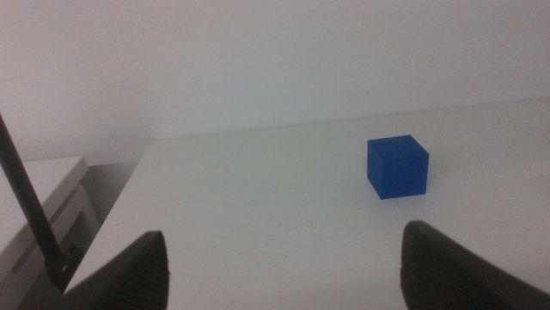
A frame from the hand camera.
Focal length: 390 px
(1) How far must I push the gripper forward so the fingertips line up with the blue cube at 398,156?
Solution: Approximately 29.1 cm.
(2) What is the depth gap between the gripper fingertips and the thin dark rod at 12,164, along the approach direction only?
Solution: Approximately 28.4 cm.
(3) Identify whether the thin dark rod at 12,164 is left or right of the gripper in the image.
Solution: Left.
